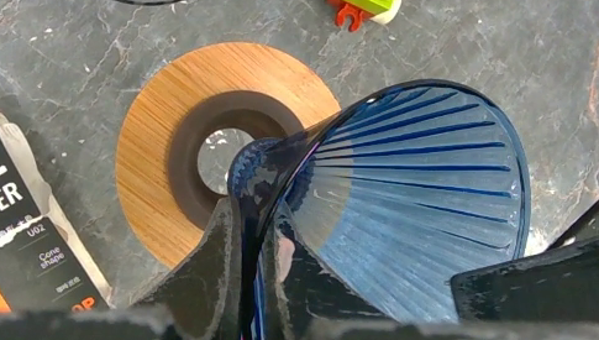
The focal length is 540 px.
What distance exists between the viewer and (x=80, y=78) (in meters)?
0.33

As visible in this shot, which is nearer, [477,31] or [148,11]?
[148,11]

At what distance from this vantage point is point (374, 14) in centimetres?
36.0

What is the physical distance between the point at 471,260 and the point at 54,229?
0.21 metres

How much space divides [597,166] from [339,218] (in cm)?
37.5

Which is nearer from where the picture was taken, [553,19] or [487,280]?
[487,280]

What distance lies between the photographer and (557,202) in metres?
0.47

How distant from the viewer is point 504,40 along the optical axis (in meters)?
0.44

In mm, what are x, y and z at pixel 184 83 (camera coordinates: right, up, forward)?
(-45, 34, 206)

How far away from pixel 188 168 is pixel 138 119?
1.08 inches

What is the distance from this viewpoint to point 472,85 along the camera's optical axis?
42.9 cm

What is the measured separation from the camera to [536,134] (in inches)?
17.93

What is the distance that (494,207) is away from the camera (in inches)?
6.71

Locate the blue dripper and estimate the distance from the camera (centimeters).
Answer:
(403, 178), 18.4 centimeters

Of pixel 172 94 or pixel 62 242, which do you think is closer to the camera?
pixel 172 94

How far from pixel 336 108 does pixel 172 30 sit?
16.4 cm

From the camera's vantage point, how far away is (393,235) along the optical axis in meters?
0.19

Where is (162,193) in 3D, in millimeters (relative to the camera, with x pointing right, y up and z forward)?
(-54, -9, 207)
